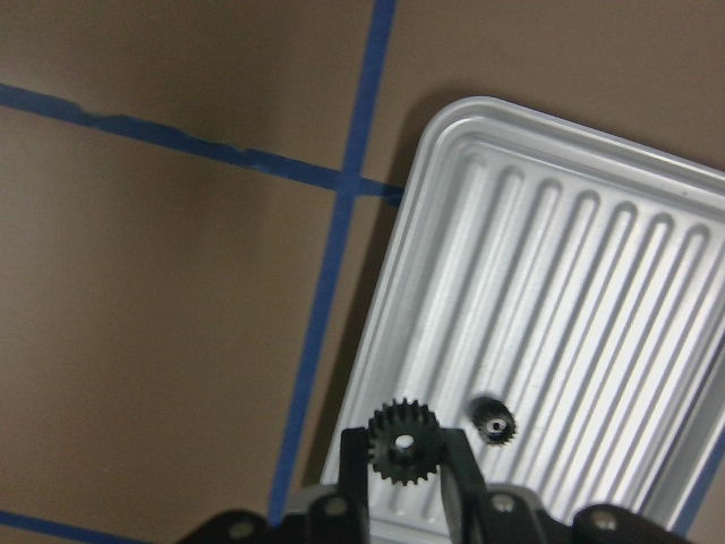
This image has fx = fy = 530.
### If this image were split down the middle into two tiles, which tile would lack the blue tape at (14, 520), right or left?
Right

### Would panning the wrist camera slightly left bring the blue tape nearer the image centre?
Yes

